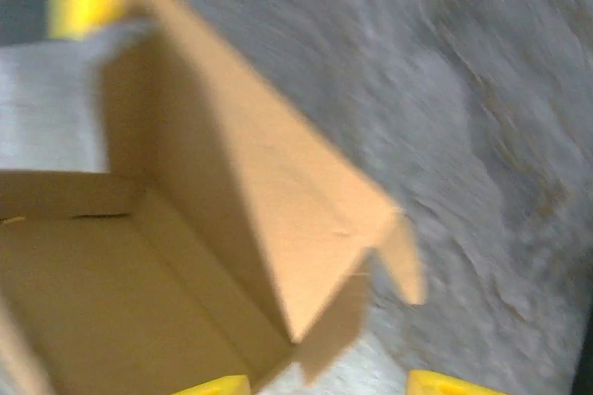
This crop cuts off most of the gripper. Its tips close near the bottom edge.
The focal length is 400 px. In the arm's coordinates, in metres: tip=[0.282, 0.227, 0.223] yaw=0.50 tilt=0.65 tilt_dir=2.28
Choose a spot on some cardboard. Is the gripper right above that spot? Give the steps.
Cardboard: pixel (183, 268)
Where the gripper would land: (372, 341)
Offset right in the picture ≈ -0.149 m
Offset up in the picture ≈ 0.060 m
Picture right, in the arm's axes = (cos(yaw), sin(yaw)) = (cos(0.50), sin(0.50)) = (0.878, 0.479)
Picture up, in the arm's axes = (-sin(yaw), cos(yaw)) = (-0.479, 0.878)
Move = offset right × picture right + offset up × picture up = -0.149 × (0.878, 0.479) + 0.060 × (-0.479, 0.878) = (-0.160, -0.019) m
Target = tip + move = (0.282, 0.227) + (-0.160, -0.019) = (0.122, 0.208) m
Distance to move = √((-0.160)² + (-0.019)²) = 0.161 m
Lined up (within 0.02 m)? 0.161 ≥ 0.02, so no
